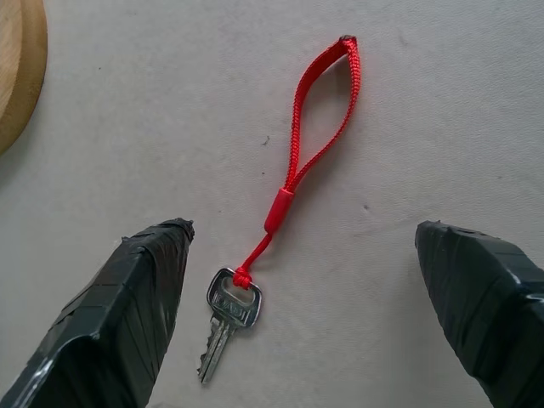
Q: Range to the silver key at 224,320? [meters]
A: 0.138 m
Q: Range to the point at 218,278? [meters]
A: 0.138 m
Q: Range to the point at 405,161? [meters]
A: 0.110 m
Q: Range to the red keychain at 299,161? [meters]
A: 0.124 m
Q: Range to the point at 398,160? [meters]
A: 0.111 m
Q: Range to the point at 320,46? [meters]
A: 0.120 m
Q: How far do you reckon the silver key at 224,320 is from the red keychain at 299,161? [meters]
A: 0.072 m
